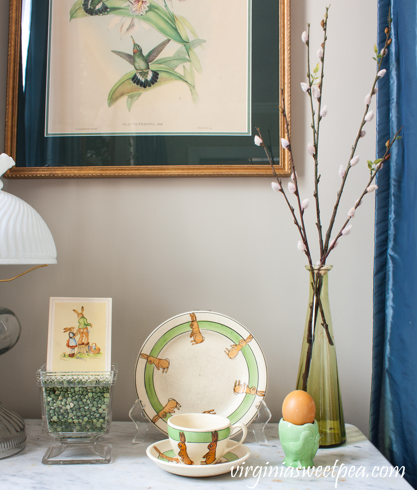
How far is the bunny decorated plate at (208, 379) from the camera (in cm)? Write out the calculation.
Endpoints: (134, 372), (267, 372)
Physical span ≈ 29.5 cm
Span in pixels = 267 - 134 = 133 px
Focal length ≈ 370 px
Depth = focal length * physical span / span in pixels = 370 * 29.5 / 133 = 82.1 cm
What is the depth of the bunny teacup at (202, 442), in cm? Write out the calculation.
Endpoints: (168, 434), (247, 434)
Physical span ≈ 13.3 cm
Span in pixels = 247 - 168 = 79 px
Depth = focal length * physical span / span in pixels = 370 * 13.3 / 79 = 62.3 cm
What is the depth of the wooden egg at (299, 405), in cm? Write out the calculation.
Endpoints: (298, 389), (298, 425)
Physical span ≈ 6.4 cm
Span in pixels = 425 - 389 = 36 px
Depth = focal length * physical span / span in pixels = 370 * 6.4 / 36 = 65.8 cm
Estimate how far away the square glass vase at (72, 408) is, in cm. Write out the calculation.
Endpoints: (76, 372), (76, 463)
Physical span ≈ 17.9 cm
Span in pixels = 463 - 372 = 91 px
Depth = focal length * physical span / span in pixels = 370 * 17.9 / 91 = 72.8 cm
